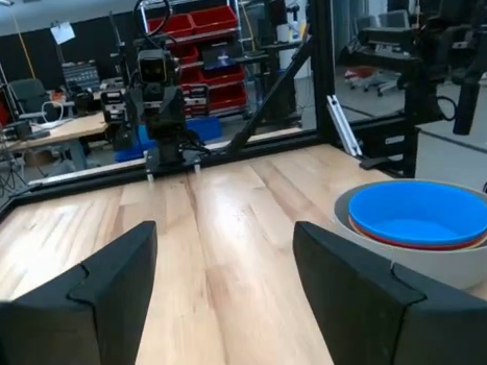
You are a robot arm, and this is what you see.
What is the depth gap between the gripper fingertips and the larger pale grey bowl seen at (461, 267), along the approach direction only?
a. 14.9 cm
b. 9.6 cm
Answer: a.
How far vertically does the larger pale grey bowl sit from the gripper's forward line, in the gripper's own frame?
a. 11.3 cm down
b. 11.3 cm up
Answer: a.
How far to the left or right of where the gripper is pointing is the larger pale grey bowl?
a. 21.7 cm right
b. 21.7 cm left
Answer: a.
